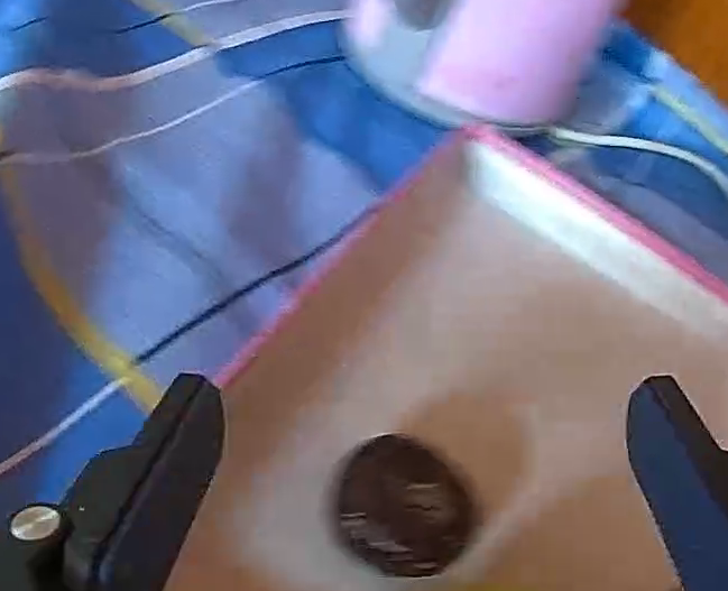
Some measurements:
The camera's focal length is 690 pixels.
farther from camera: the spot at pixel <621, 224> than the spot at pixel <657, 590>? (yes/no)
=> yes
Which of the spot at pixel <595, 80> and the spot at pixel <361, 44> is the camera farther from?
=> spot at pixel <595, 80>
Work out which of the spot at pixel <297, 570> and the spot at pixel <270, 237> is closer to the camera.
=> spot at pixel <297, 570>
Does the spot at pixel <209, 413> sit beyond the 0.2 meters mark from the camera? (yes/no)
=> no
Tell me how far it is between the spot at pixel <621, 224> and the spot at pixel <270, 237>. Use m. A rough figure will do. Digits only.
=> 0.17
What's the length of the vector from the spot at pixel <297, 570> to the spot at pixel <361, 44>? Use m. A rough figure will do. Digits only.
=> 0.29
